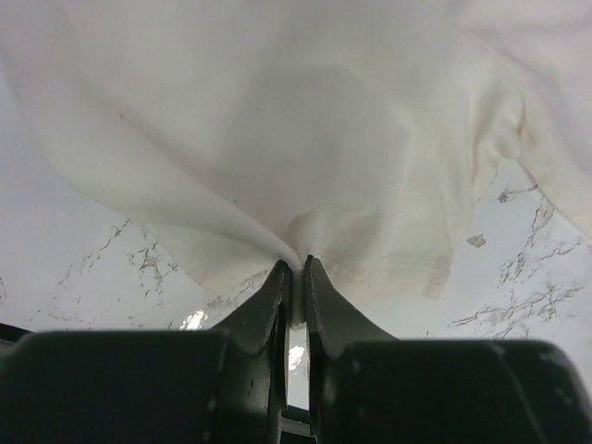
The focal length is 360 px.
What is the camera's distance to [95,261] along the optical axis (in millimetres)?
149

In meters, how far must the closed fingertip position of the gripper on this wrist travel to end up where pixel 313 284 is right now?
0.037

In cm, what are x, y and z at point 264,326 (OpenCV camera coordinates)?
(-0.8, 2.3, 8.2)

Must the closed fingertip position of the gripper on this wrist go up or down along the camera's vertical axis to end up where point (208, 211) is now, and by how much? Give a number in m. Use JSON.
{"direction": "up", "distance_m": 0.024}

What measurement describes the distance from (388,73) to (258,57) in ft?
0.163

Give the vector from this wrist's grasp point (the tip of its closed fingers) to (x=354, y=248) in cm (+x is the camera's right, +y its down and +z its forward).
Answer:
(2.7, -0.7, 1.9)

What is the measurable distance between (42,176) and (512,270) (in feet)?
0.741

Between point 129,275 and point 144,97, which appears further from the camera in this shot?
point 129,275

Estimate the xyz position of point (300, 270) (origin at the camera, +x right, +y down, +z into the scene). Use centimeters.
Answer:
(0.0, 1.9, 14.7)

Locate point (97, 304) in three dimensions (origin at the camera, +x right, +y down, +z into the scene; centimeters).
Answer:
(-9.0, 3.6, 15.9)

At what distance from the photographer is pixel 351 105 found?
0.142 metres

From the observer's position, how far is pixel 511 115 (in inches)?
6.07

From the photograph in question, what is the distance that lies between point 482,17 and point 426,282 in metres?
0.121

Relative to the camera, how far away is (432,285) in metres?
0.191

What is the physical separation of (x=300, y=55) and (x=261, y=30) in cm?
1.6

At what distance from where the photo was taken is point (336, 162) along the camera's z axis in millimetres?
151

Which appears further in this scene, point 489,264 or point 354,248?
point 489,264

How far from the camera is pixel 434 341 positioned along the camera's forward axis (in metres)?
0.033

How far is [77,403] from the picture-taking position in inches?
1.18

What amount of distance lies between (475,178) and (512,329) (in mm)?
114

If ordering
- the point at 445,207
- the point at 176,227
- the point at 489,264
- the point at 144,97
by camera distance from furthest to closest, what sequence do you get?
1. the point at 489,264
2. the point at 445,207
3. the point at 176,227
4. the point at 144,97

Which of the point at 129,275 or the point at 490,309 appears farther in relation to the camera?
the point at 490,309

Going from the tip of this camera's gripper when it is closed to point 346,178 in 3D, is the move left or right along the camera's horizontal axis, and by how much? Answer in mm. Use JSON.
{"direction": "right", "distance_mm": 21}

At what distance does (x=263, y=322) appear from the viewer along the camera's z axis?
3.33 inches

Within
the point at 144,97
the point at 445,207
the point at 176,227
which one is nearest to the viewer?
the point at 144,97

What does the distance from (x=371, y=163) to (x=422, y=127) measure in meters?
0.025

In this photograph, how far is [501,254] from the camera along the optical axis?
191 mm
